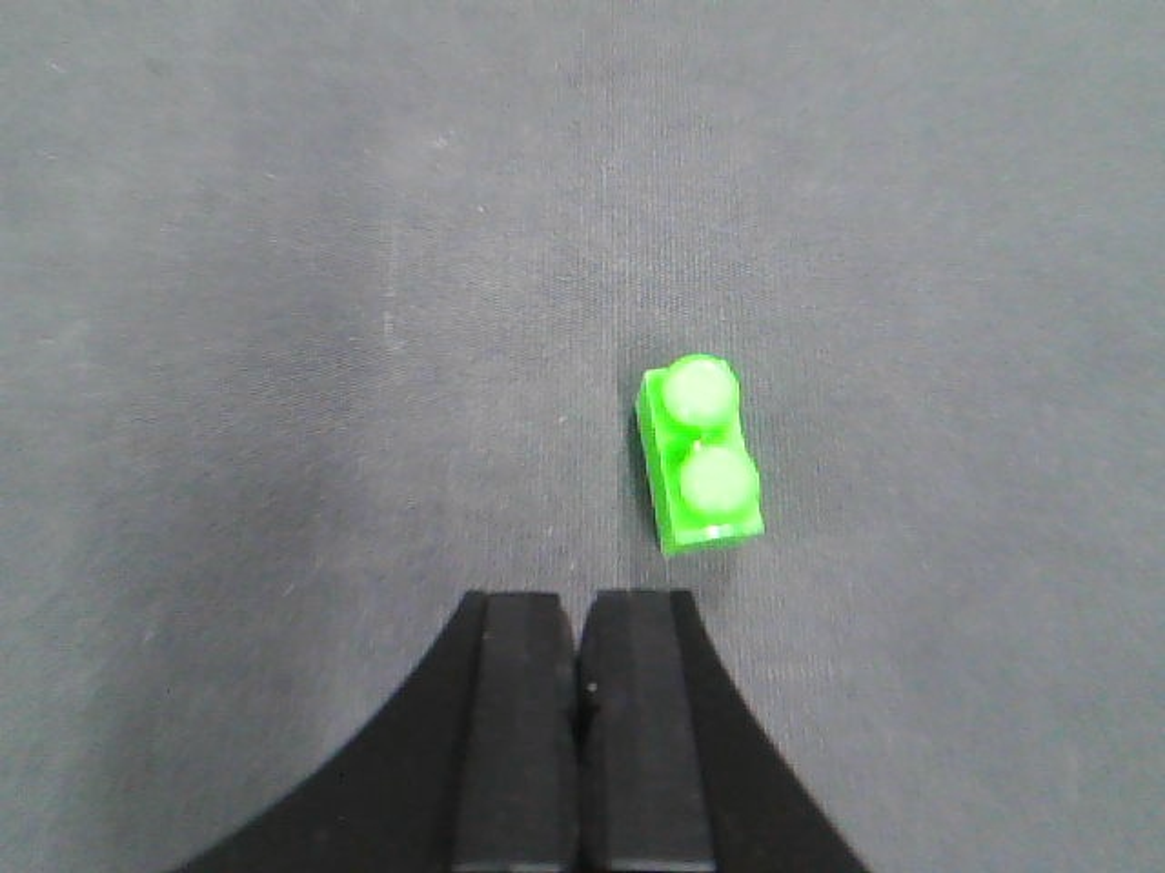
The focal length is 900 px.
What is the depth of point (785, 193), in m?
0.39
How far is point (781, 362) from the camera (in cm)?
36.5
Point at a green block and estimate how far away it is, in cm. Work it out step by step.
Location: (701, 471)
Edge pixels: (682, 358), (715, 544)
Span in pixels = √((715 − 682)² + (544 − 358)²) = 189 px
Real span ≈ 6.4 cm
Depth = focal length × real span / span in pixels = 900 × 6.4 / 189 = 30.5 cm
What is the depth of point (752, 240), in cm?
38.1
